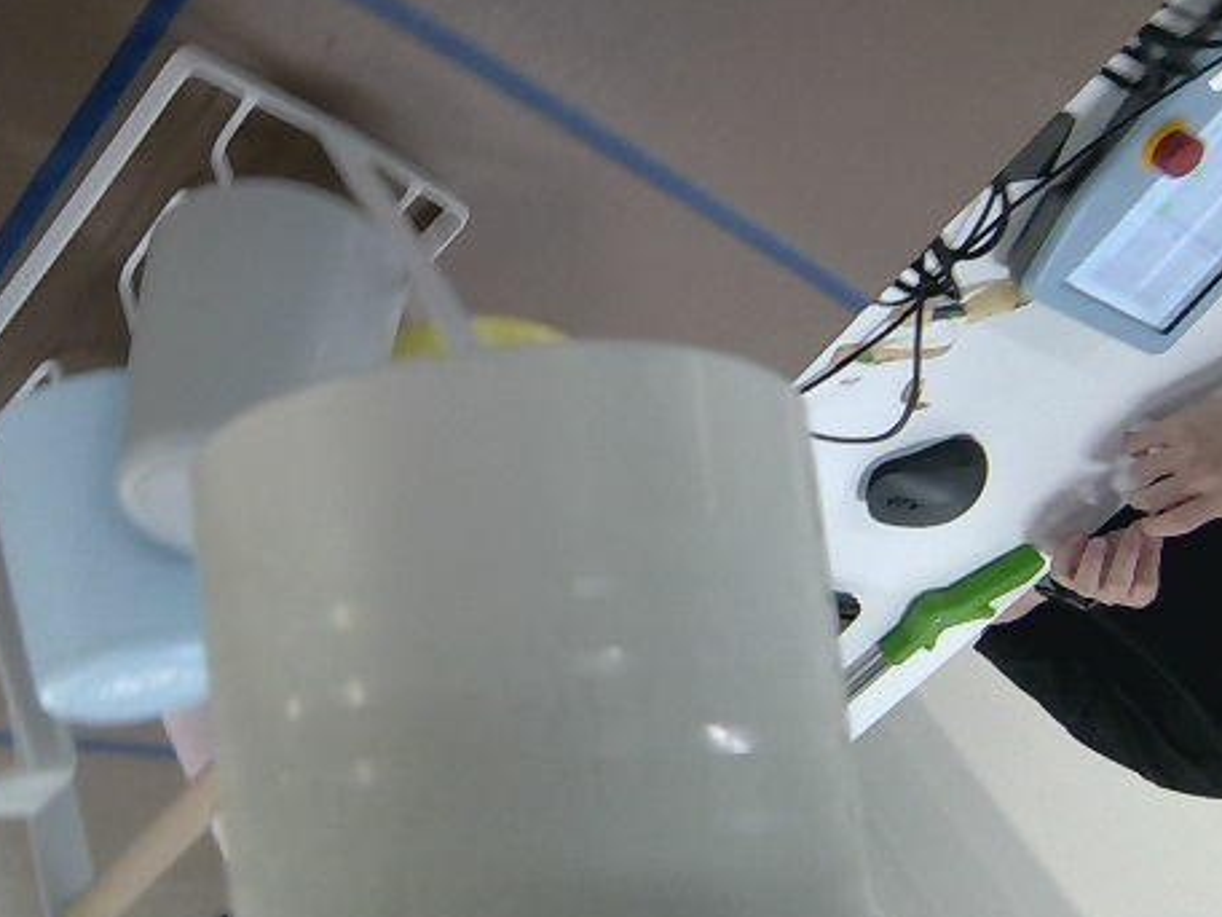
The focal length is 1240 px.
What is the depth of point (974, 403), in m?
0.944
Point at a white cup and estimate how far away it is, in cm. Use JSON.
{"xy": [526, 655], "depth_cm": 11.8}
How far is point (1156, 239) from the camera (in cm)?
82.7
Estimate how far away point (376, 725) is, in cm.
12.0
